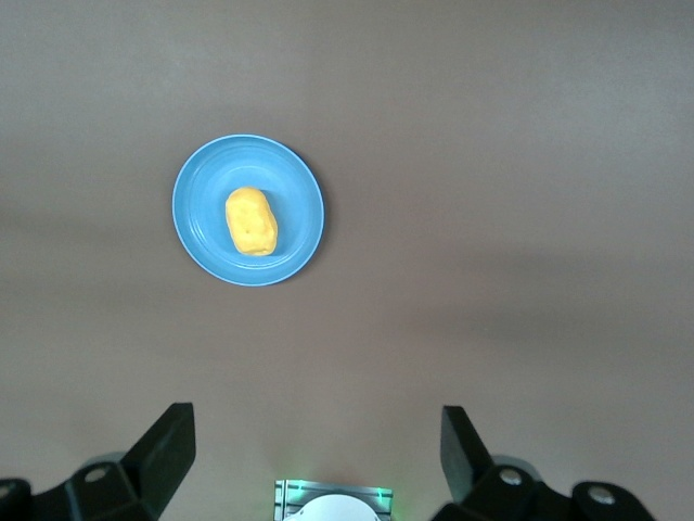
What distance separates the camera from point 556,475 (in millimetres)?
672

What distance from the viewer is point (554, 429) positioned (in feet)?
2.13

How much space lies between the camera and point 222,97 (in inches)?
20.84

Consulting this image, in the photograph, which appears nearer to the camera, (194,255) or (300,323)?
(194,255)

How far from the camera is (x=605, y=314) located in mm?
595

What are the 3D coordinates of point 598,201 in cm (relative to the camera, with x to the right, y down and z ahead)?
(32.9, -8.1, 55.2)

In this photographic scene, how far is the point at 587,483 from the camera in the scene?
0.328ft

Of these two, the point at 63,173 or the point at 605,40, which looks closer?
the point at 605,40

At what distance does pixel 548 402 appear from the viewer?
63.6 cm

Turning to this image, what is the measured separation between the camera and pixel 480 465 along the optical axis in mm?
113

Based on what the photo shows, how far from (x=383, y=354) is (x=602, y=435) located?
14.63 inches

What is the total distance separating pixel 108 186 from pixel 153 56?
0.588 ft

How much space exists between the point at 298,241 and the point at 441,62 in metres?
0.29

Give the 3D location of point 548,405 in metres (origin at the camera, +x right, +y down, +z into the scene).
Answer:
(0.303, 0.219, 0.637)

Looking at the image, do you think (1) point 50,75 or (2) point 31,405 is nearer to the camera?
(1) point 50,75

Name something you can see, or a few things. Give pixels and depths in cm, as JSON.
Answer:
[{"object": "potato", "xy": [251, 221], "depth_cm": 52.1}]

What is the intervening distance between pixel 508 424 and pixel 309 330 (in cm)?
34.3

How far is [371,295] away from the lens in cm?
59.7
